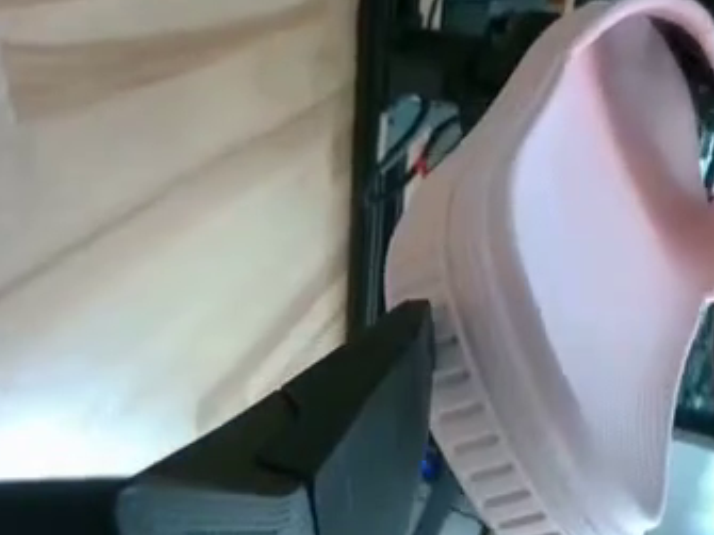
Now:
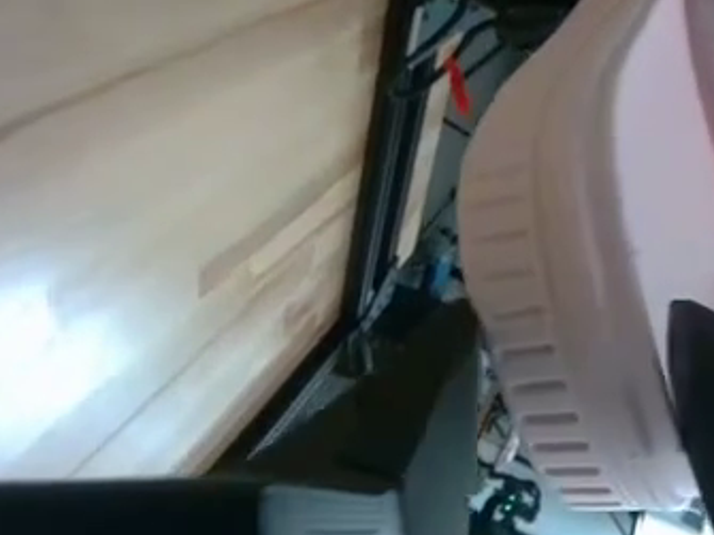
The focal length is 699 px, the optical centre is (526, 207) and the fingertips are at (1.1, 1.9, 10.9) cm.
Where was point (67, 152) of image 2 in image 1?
[54, 308]
